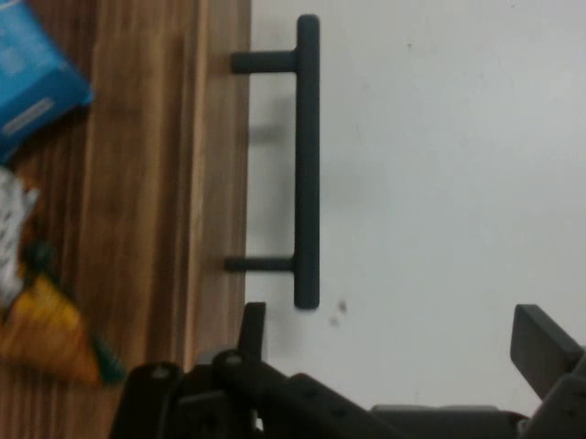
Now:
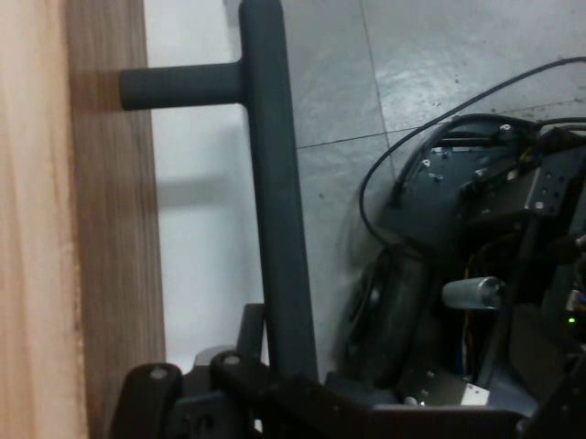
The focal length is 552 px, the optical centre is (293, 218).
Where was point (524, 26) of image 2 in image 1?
out of view
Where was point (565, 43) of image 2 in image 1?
out of view
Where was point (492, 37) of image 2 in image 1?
out of view
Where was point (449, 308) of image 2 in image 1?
out of view
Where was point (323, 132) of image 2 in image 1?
out of view
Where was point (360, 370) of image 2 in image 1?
out of view
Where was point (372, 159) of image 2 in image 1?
out of view
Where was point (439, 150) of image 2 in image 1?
out of view
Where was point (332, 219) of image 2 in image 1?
out of view
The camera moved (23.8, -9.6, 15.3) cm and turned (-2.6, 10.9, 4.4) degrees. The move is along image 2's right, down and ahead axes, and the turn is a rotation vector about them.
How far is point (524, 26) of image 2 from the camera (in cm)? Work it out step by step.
Match in image 1: out of view, so can't triangulate
Depth ~ 85.5 cm
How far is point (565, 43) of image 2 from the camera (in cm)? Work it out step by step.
Match in image 1: out of view, so can't triangulate
Depth ~ 85.4 cm
